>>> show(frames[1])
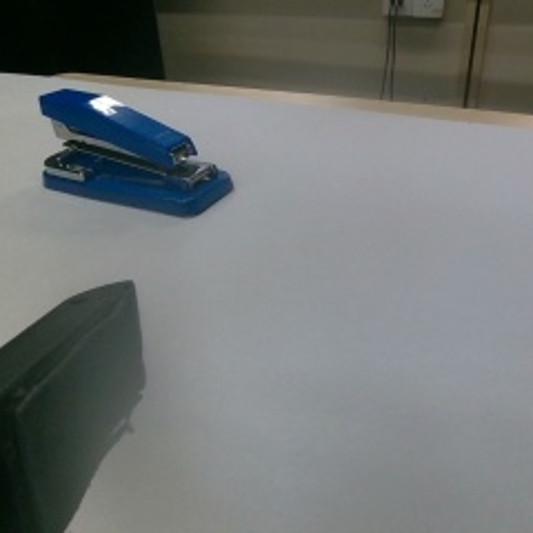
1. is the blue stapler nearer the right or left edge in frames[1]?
left
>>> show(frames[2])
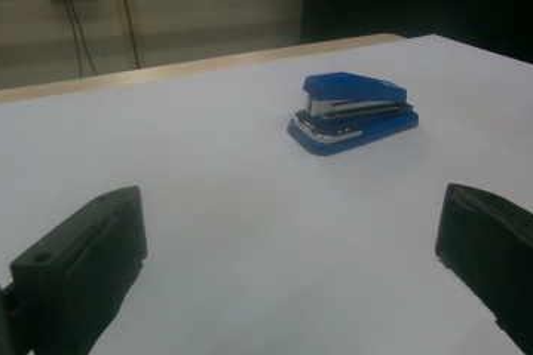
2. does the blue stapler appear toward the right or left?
right
